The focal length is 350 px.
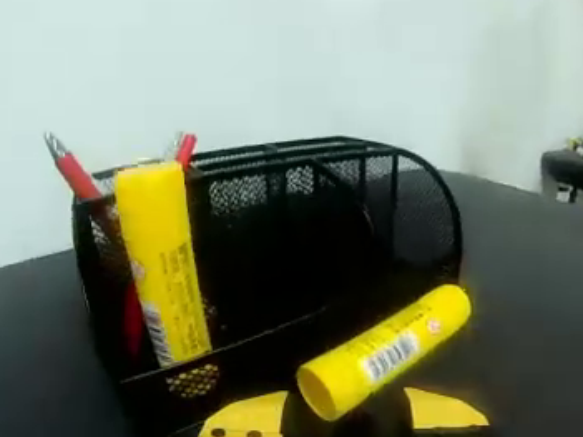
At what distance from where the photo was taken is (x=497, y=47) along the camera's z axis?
2.144 feet

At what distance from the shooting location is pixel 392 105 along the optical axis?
0.55 metres

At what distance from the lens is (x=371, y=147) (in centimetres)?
25.8

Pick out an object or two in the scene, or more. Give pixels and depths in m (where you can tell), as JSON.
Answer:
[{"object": "dark table", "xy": [580, 338], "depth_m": 0.166}, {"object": "black mesh holder", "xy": [298, 230]}]

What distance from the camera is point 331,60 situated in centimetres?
46.5

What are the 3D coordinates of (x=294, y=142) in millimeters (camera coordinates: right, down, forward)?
(2, -63, 285)

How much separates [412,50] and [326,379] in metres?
0.57

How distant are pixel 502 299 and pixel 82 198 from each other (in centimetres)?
27.8

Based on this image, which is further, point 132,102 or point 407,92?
point 407,92

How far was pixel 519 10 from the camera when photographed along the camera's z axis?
658 millimetres

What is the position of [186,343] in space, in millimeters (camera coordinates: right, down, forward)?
(-49, 55, 147)

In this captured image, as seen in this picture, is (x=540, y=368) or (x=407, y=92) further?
(x=407, y=92)

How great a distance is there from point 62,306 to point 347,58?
18.57 inches

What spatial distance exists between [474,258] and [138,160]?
368 millimetres

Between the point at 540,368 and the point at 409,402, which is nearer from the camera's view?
the point at 409,402

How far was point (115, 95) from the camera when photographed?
0.34 m

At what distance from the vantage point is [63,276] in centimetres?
28.0

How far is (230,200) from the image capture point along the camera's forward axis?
0.666 feet
